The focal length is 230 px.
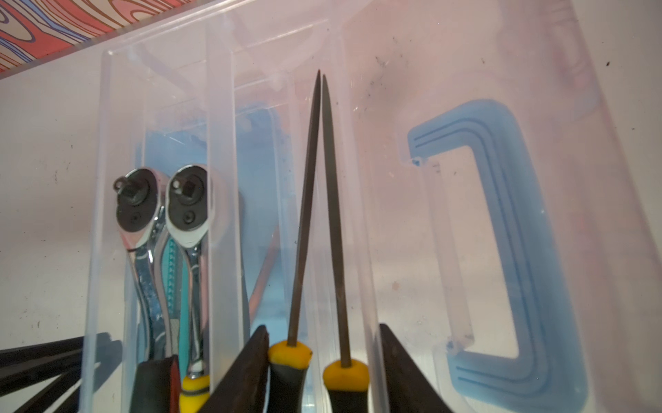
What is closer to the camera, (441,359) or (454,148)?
(441,359)

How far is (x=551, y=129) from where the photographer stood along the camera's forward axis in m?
0.209

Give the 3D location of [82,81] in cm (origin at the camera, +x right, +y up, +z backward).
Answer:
(-38.6, 19.3, -37.9)

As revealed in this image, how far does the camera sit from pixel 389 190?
0.235 meters

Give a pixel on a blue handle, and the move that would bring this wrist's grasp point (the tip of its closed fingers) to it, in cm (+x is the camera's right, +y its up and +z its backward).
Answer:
[530,250], offset (18.4, 1.4, -10.5)

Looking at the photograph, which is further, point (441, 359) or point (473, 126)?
point (473, 126)

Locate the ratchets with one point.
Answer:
(186, 204)

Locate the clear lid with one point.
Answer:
[412, 89]

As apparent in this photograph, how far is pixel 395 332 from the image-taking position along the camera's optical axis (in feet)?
0.706

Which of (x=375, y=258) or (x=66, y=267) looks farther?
(x=66, y=267)

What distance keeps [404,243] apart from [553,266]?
119mm

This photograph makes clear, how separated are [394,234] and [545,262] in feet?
0.404

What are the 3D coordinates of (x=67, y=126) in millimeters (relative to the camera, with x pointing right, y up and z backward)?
(-403, 120, -372)

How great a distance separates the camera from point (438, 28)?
0.813 feet

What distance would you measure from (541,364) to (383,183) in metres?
0.189

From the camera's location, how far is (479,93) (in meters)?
0.228

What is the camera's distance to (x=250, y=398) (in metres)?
0.070

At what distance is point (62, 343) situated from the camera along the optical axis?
0.544 ft

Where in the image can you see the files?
(304, 214)

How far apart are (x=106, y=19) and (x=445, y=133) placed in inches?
21.73

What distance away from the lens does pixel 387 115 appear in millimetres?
247
